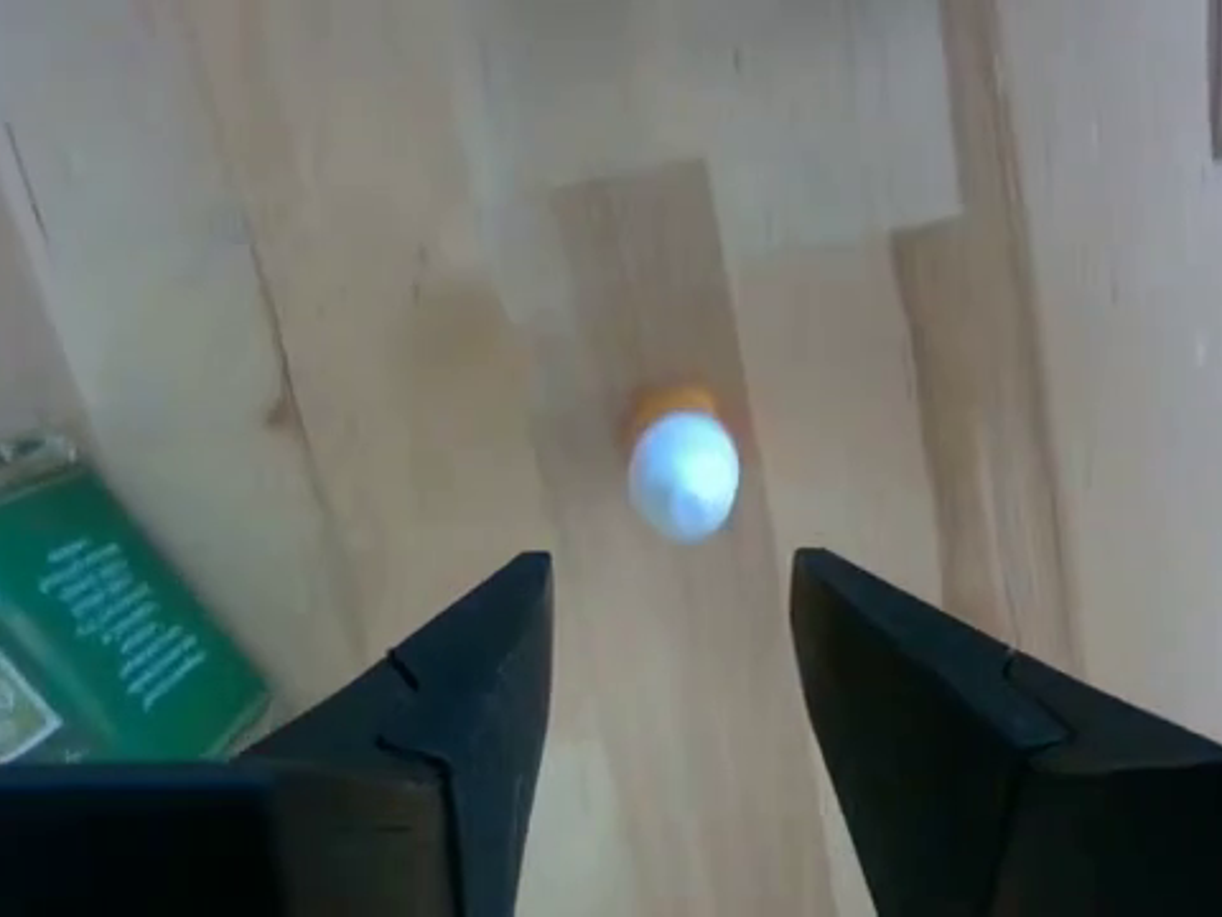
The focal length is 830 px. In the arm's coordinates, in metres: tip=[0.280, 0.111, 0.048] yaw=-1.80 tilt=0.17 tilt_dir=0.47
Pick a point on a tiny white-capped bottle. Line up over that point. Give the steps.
Tiny white-capped bottle: at (686, 459)
Where the gripper would land: (692, 549)
Gap right in the picture ≈ -0.001 m
Gap up in the picture ≈ 0.014 m
Picture right, in the arm's axes = (cos(yaw), sin(yaw)) = (cos(-1.80), sin(-1.80)) = (-0.227, -0.974)
Picture up, in the arm's axes = (-sin(yaw), cos(yaw)) = (0.974, -0.227)
Move = gap right × picture right + gap up × picture up = -0.001 × (-0.227, -0.974) + 0.014 × (0.974, -0.227) = (0.014, -0.002) m
New position = tip + move = (0.280, 0.111) + (0.014, -0.002) = (0.294, 0.109) m
Length of the move = √(0.014² + (-0.002)²) = 0.014 m
Lined up to begin with (within 0.02 m)? 0.014 < 0.02, so yes
